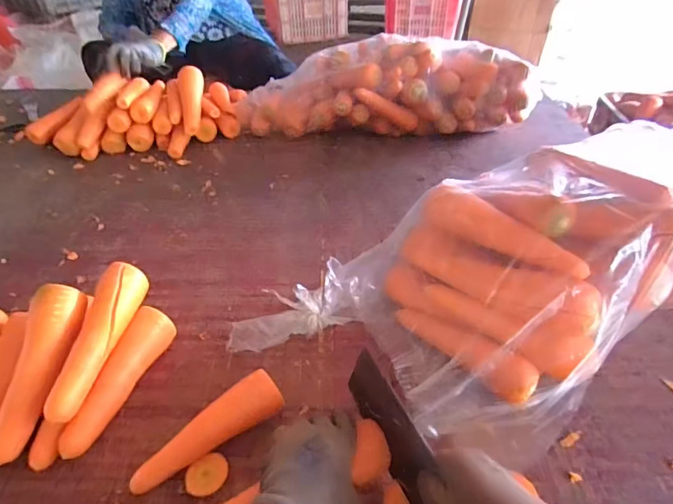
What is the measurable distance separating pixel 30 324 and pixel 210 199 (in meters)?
0.402

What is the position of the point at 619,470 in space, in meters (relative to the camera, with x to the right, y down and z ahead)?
(0.303, 0.235, 0.459)

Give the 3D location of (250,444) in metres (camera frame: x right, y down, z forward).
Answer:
(-0.096, 0.217, 0.481)

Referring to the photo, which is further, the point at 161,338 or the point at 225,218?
the point at 225,218

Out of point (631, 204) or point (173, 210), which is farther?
point (173, 210)

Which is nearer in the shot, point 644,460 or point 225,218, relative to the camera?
point 644,460

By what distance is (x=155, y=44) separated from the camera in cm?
102.8

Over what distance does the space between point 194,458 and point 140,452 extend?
7.7cm

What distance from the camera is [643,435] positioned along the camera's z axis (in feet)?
1.592

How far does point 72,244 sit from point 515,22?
82.04 inches

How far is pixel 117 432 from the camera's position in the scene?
1.601ft

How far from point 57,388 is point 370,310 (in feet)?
1.254

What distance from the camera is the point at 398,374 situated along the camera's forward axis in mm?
544

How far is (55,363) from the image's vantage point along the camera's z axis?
0.499 meters

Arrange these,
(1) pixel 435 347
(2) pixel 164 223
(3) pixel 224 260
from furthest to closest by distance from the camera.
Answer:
1. (2) pixel 164 223
2. (3) pixel 224 260
3. (1) pixel 435 347

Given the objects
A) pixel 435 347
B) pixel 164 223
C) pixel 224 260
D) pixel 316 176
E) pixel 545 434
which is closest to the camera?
pixel 545 434

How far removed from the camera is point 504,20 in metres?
1.999

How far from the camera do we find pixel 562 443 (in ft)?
1.585

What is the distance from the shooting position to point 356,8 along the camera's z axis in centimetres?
251.4

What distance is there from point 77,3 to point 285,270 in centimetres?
239.0

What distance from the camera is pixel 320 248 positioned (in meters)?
0.726

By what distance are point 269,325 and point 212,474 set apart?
0.619 ft

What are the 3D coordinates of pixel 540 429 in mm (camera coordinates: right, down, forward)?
(219, 190, 459)
